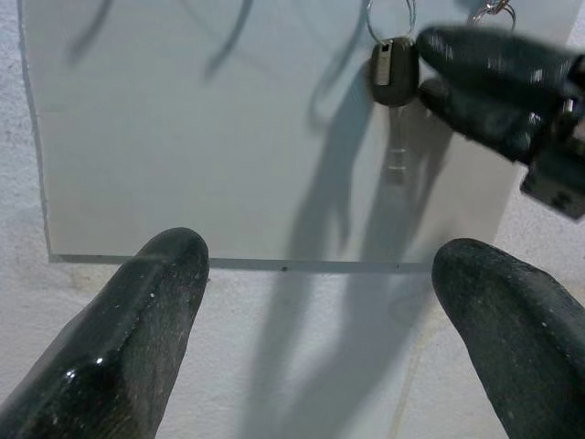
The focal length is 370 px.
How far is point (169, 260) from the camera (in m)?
0.08
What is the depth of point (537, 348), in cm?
6.4
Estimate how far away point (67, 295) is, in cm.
24.0
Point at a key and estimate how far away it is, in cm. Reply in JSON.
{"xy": [395, 69], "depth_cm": 19.5}
